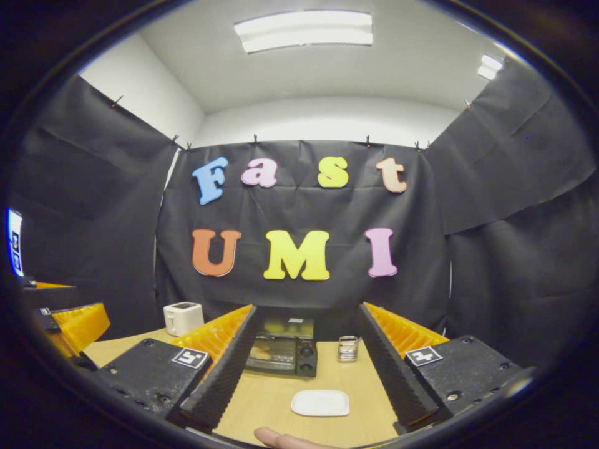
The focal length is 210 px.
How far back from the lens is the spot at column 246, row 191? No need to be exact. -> ~1.3 metres.
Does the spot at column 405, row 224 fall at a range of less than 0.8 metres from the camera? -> No.
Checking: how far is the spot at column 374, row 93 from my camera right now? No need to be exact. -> ~1.9 metres.
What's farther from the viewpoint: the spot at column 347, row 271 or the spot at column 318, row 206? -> The spot at column 318, row 206.
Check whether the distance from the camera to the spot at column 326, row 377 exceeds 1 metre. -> No.
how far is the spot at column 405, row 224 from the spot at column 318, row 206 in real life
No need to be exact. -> ~0.5 metres.
